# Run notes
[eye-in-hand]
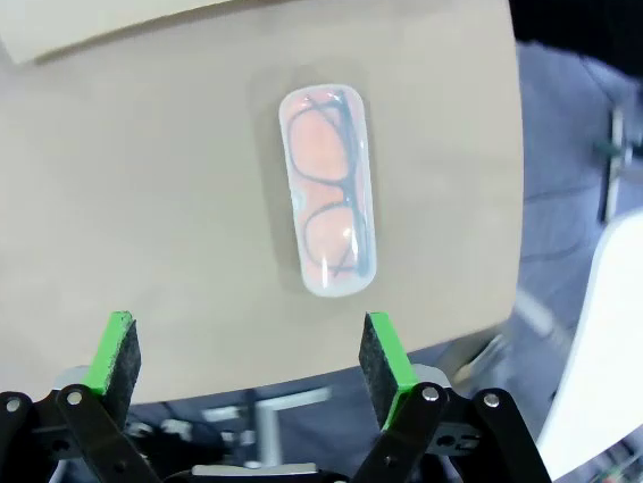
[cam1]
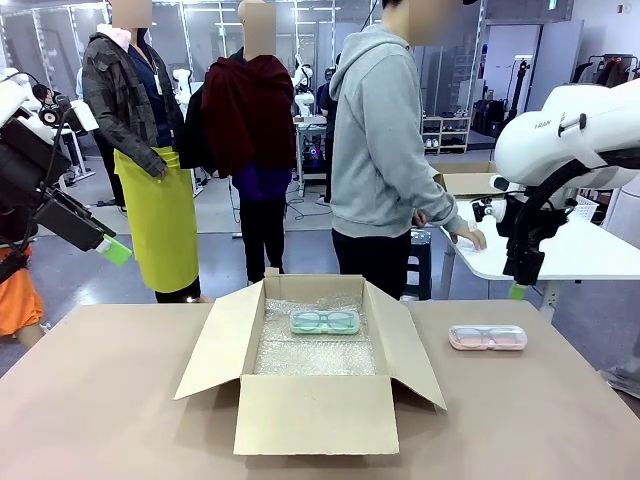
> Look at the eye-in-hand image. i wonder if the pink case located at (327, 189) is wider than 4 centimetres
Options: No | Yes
Yes
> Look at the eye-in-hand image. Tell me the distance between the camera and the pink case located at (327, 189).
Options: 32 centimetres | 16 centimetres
32 centimetres
